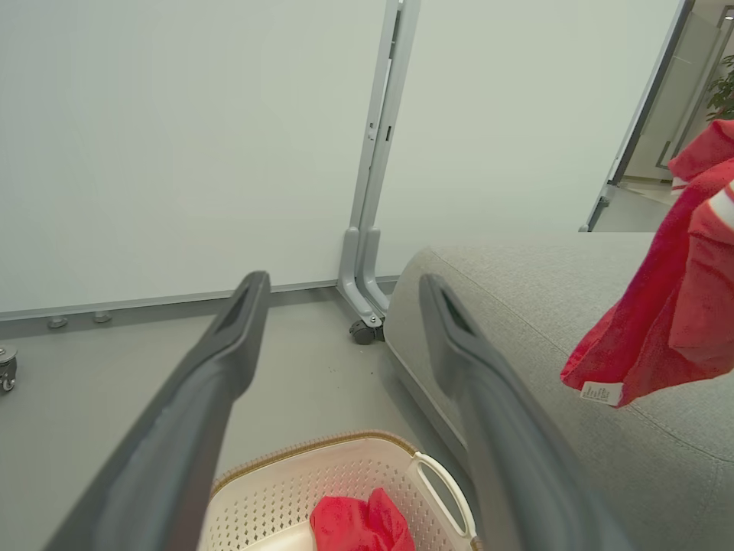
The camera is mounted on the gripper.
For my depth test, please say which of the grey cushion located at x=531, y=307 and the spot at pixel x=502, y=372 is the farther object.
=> the grey cushion located at x=531, y=307
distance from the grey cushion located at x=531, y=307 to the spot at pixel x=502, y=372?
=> ~51 cm
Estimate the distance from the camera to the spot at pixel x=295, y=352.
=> ~86 cm
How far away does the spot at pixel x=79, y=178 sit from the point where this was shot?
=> ~63 cm
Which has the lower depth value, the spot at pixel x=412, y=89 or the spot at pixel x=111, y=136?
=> the spot at pixel x=111, y=136
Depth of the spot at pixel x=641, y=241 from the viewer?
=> ~84 cm
